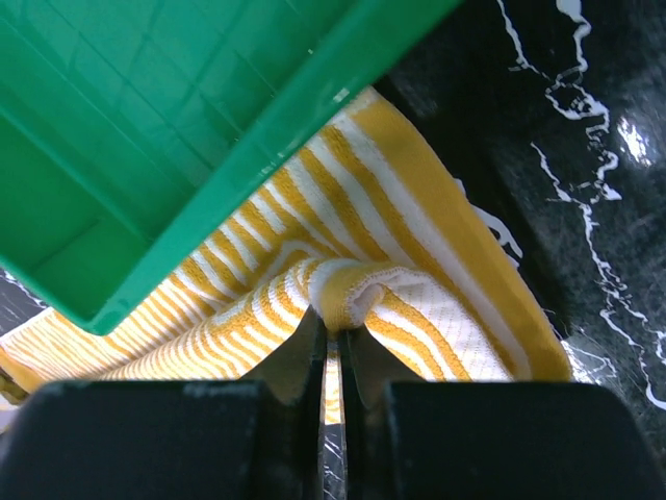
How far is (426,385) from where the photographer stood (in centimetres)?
3.7

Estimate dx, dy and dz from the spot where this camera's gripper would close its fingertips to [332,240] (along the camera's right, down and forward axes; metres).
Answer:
(0.000, -0.026, 0.041)

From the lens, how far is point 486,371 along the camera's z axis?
178 mm

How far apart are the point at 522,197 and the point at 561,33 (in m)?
0.053

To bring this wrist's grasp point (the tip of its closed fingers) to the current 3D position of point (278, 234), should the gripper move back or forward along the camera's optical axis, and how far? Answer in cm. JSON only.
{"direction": "forward", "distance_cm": 5.4}

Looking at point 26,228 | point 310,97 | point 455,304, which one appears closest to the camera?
point 310,97

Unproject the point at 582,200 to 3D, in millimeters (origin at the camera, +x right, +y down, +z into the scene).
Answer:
(84, -18, 139)

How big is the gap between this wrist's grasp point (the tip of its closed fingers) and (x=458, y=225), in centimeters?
5.9

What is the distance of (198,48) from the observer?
6.17 inches

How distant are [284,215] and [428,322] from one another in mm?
82

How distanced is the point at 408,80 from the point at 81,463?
5.34 inches

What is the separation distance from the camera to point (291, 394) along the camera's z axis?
6.8cm

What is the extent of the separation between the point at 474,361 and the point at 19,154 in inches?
10.09

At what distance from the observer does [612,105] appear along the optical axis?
0.388 feet

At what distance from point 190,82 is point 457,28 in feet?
0.353

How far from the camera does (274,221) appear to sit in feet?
0.648

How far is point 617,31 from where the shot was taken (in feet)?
0.354

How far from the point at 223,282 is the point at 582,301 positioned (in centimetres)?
18.4

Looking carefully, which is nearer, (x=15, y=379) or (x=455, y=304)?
(x=455, y=304)

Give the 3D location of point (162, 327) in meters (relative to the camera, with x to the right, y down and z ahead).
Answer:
(-0.129, 0.054, 0.300)

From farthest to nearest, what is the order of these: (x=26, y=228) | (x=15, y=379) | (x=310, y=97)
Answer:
1. (x=15, y=379)
2. (x=26, y=228)
3. (x=310, y=97)

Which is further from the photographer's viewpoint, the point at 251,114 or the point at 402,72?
the point at 251,114

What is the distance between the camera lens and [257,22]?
142mm

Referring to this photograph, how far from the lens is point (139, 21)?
0.159m

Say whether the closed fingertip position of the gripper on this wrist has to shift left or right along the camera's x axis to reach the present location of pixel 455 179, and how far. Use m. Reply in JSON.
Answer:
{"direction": "right", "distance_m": 0.046}

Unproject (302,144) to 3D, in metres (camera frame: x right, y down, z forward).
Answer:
(-0.009, -0.027, 0.100)

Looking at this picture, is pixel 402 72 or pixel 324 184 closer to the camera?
pixel 402 72
